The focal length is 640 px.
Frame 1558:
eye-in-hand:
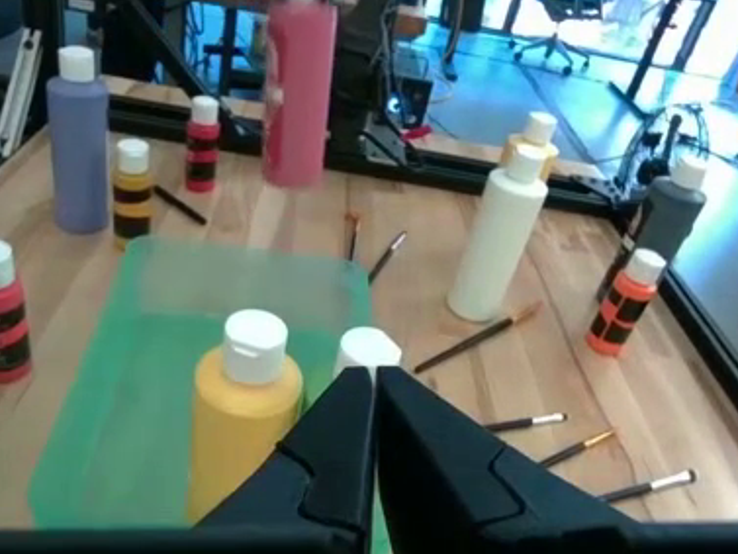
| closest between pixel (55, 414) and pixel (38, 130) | pixel (55, 414) |
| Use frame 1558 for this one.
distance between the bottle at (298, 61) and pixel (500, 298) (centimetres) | 27.9 |
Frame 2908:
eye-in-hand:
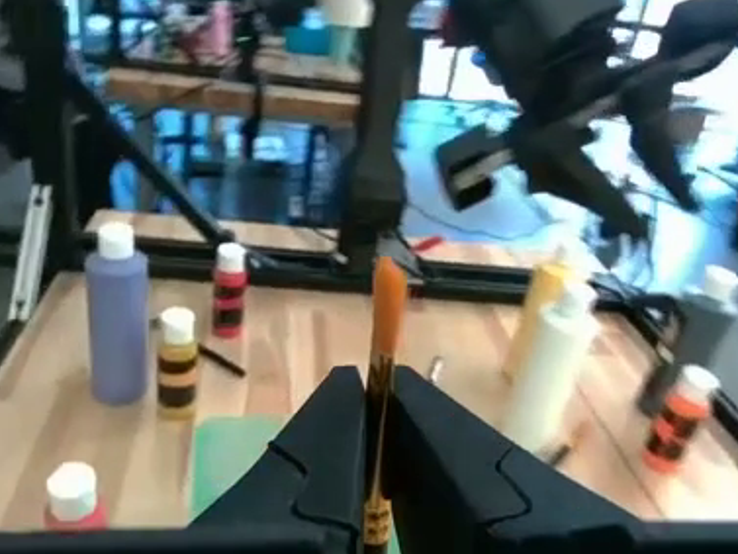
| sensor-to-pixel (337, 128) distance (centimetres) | 173.4 |
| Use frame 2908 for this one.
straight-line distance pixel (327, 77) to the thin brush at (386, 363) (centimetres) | 189.4 |
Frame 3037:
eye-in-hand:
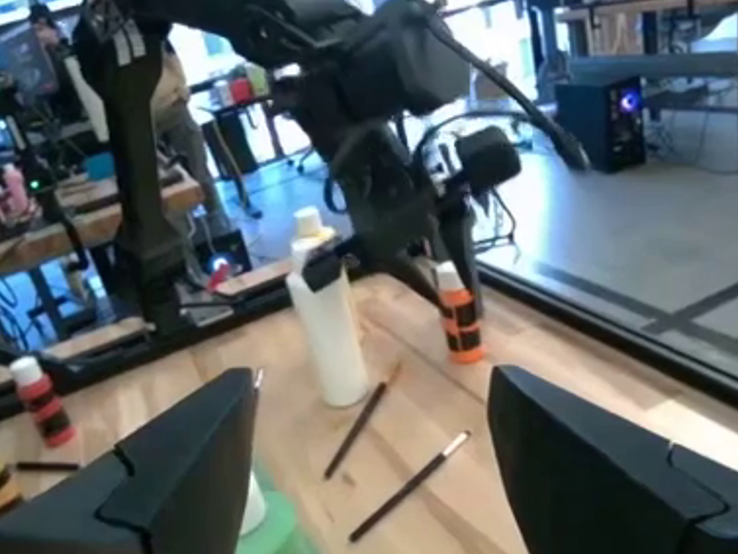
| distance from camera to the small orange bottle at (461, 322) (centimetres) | 62.0 |
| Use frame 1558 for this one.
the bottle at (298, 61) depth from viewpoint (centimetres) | 46.5 |
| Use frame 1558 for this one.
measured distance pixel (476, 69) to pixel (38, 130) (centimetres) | 416.1 |
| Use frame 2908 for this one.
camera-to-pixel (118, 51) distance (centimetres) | 178.6 |
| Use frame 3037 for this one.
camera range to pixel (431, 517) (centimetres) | 46.0 |
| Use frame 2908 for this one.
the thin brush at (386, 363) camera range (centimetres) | 9.9 |
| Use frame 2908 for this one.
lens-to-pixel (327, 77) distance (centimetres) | 188.9 |
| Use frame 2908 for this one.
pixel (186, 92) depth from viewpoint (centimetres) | 164.3 |
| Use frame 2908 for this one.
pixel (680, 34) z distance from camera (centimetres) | 35.8 |
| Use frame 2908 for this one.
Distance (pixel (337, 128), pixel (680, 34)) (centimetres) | 142.6 |
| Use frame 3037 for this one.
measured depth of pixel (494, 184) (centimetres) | 48.1 |
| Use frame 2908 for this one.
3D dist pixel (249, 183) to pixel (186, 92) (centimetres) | 129.5 |
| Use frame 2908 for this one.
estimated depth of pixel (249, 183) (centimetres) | 293.4 |
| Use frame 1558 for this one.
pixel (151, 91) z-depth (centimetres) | 87.6 |
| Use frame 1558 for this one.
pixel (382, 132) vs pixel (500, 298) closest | pixel (500, 298) |
